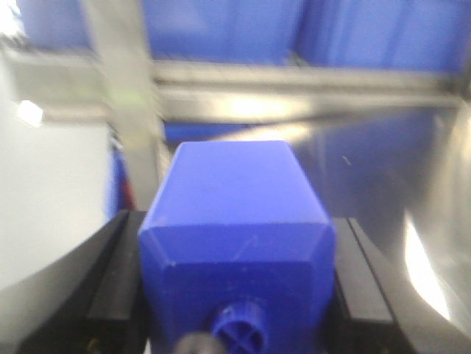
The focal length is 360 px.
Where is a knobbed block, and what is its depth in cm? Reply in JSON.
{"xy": [235, 200], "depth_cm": 8.6}
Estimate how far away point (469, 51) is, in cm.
64.9
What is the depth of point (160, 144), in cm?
54.6
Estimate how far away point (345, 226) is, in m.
0.101
